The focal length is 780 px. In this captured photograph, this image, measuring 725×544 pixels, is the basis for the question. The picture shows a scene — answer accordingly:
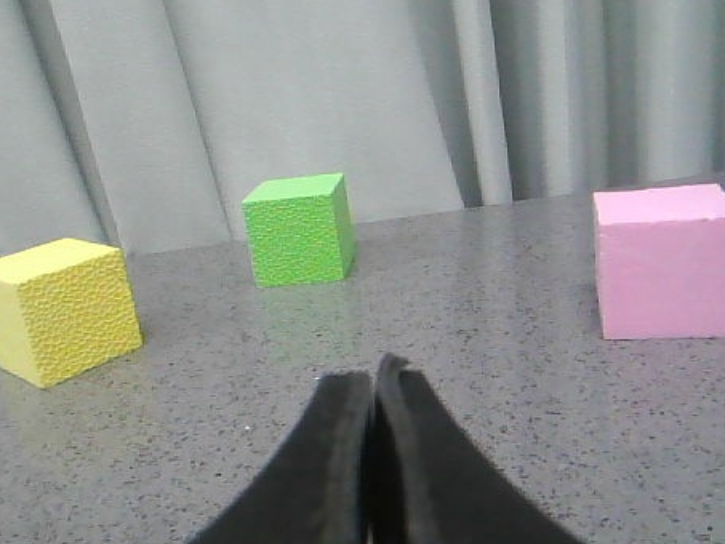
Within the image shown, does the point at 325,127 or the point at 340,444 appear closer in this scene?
the point at 340,444

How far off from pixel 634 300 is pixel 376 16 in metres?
0.331

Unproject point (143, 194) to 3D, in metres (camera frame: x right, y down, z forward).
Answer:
(-0.174, -0.062, 0.624)

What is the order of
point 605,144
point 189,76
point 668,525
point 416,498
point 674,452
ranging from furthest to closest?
point 605,144
point 189,76
point 674,452
point 668,525
point 416,498

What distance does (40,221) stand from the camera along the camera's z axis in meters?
0.630

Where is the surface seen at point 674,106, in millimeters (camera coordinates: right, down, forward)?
(256, -136, 640)

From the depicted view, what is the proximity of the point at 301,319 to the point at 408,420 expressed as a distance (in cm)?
36.5

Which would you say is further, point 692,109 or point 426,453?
point 692,109

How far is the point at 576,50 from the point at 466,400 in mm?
385

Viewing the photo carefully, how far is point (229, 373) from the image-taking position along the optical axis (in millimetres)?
407

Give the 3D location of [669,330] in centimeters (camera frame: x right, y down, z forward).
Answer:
(14.6, 2.8, 37.5)

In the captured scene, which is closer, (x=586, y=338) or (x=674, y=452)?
(x=674, y=452)

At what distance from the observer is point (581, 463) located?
0.292 meters

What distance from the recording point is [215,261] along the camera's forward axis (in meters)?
0.597

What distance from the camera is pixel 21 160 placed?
61.2cm

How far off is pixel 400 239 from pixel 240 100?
0.173 metres

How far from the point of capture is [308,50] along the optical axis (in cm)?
61.2

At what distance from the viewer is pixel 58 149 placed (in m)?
0.617

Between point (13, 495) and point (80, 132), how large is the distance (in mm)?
366

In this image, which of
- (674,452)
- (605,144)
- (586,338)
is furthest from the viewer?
(605,144)

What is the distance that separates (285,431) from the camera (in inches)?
13.54

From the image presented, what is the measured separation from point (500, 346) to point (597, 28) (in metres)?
0.360

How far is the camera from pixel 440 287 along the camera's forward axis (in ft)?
1.586
